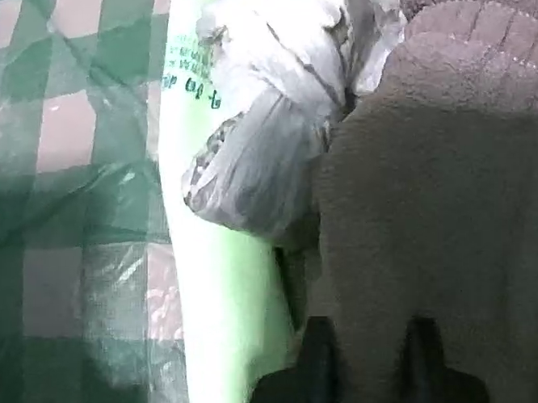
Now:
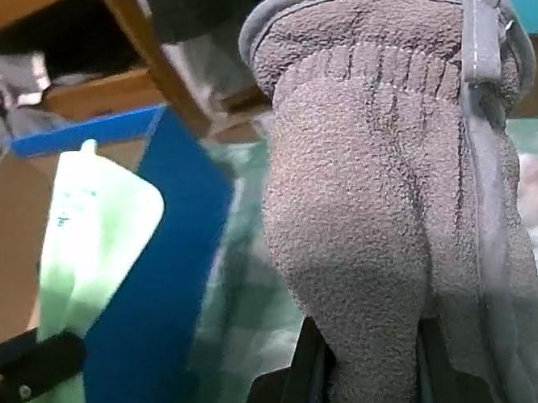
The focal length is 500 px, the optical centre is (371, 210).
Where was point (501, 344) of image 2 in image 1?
moved
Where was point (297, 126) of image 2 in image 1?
moved
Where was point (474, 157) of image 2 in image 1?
moved
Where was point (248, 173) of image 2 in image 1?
out of view
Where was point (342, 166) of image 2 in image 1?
moved
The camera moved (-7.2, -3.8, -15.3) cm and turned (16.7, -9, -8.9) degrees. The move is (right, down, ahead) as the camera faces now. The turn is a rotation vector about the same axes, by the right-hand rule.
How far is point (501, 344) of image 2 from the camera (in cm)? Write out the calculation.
Match in image 1: it moved, so can't triangulate
Depth by eye ≈ 13.0 cm
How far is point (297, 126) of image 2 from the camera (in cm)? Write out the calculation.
Match in image 1: it moved, so can't triangulate
Depth by eye ≈ 12.5 cm
